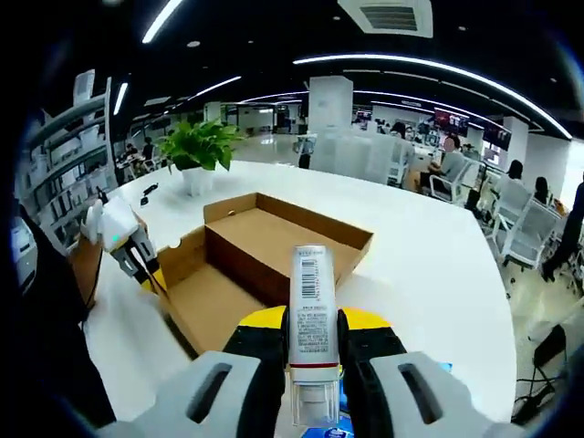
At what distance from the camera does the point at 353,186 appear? The distance between the lens and the point at 353,186 is 82.7 centimetres.
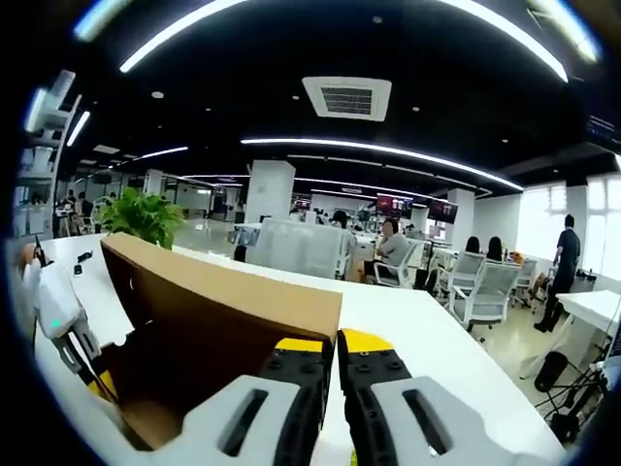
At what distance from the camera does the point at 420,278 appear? The distance between the lens and the point at 420,278 is 340.0 centimetres.
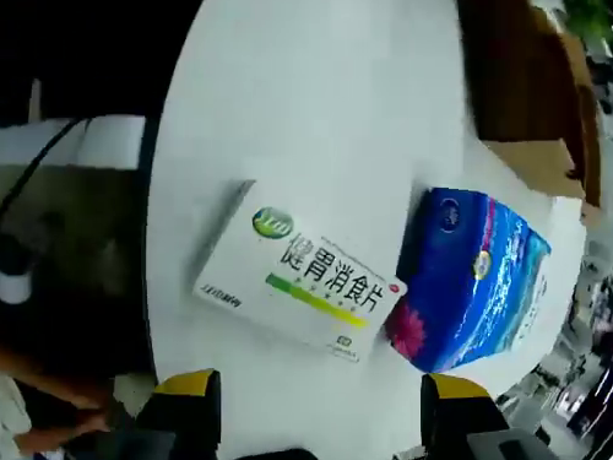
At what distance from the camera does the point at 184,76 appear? The distance between the lens and the point at 184,76 is 11.8 centimetres.
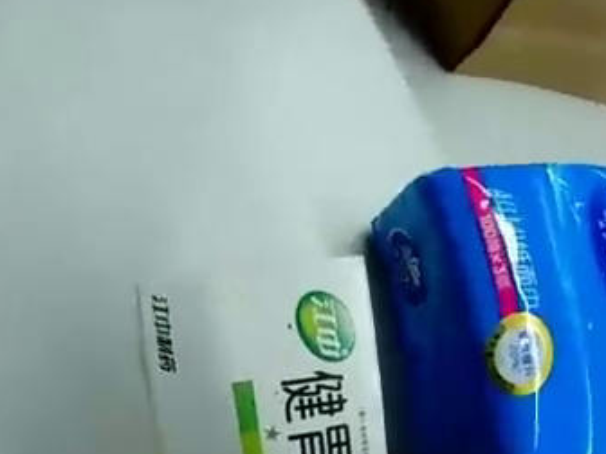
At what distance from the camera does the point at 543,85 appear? The distance between the lens and the point at 543,85 is 17.7 centimetres.
